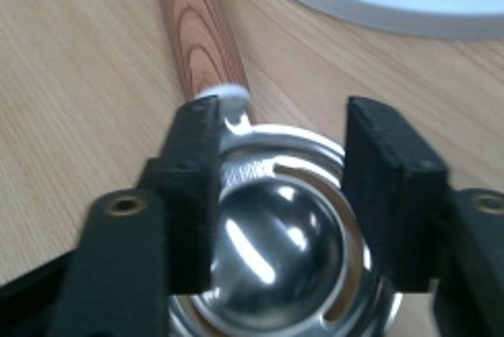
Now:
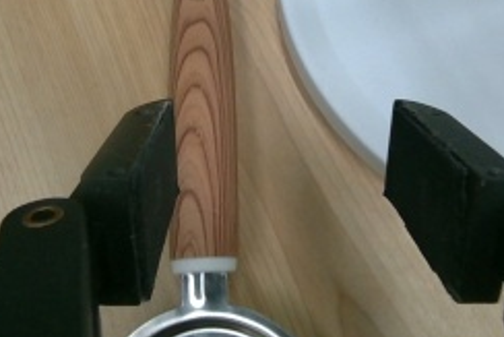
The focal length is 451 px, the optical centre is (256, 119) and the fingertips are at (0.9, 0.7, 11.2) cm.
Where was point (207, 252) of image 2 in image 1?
[222, 82]
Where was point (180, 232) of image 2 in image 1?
[194, 75]
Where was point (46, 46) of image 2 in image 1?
[49, 19]
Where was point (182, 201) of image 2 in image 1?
[191, 53]
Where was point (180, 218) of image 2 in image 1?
[192, 66]
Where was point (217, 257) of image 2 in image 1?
[231, 86]
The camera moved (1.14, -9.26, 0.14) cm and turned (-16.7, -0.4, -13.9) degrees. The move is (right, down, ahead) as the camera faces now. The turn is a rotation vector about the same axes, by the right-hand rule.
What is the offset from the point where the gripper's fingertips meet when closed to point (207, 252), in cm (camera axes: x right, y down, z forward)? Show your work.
Same point in image 1: (222, 82)
Lens distortion: small
Without the rotation = (222, 82) rotated by (16.7, 0.4, 13.9) degrees = (250, -64)
Shift in y = -64 - 252 = -316 px
Pixels from centre = -64 - 119 = -183 px
Depth = (focal length * move down - pixels from centre * move ahead) / shift = (451 * (-9.26) - (-183) * 0.14) / (-316) = (-4176.26 - (-25.62)) / (-316) = -4150.64 / (-316) = 13.1 cm
Right of the camera = (x - centre x) * depth / focal length = (207 - 256) * 13.1 / 451 = -1.4 cm
Down from the camera = (y - centre y) * depth / focal length = (252 - 119) * 13.1 / 451 = 3.9 cm
From the fingertips = (right, down, depth) - fingertips = (-1.4, 3.9, 13.1) - (0.9, 0.7, 11.2) = (-2.3, 3.2, 1.9) cm
Between the fingers? no
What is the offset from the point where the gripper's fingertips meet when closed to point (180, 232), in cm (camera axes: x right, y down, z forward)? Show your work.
Same point in image 1: (194, 75)
Lens distortion: small
Without the rotation = (194, 75) rotated by (16.7, 0.4, 13.9) degrees = (223, -79)
Shift in y = -79 - 232 = -311 px
Pixels from centre = -79 - 119 = -198 px
Depth = (focal length * move down - pixels from centre * move ahead) / shift = (451 * (-9.26) - (-198) * 0.14) / (-311) = (-4176.26 - (-27.72)) / (-311) = -4148.54 / (-311) = 13.3 cm
Right of the camera = (x - centre x) * depth / focal length = (180 - 256) * 13.3 / 451 = -2.2 cm
Down from the camera = (y - centre y) * depth / focal length = (232 - 119) * 13.3 / 451 = 3.3 cm
From the fingertips = (right, down, depth) - fingertips = (-2.2, 3.3, 13.3) - (0.9, 0.7, 11.2) = (-3.1, 2.6, 2.1) cm
Between the fingers? no
